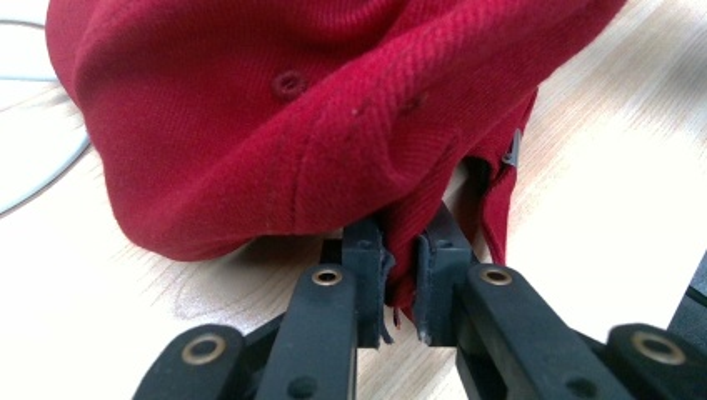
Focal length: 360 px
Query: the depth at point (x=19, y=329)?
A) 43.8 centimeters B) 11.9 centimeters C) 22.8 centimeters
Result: B) 11.9 centimeters
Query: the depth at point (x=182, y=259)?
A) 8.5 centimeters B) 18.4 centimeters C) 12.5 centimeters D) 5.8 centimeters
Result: C) 12.5 centimeters
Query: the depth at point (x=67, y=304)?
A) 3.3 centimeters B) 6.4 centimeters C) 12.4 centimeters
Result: C) 12.4 centimeters
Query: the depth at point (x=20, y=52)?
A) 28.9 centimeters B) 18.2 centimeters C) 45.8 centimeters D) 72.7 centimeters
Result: B) 18.2 centimeters
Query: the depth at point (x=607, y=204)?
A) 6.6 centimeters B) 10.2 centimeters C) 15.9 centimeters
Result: C) 15.9 centimeters
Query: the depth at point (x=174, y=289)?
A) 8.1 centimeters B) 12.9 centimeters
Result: B) 12.9 centimeters
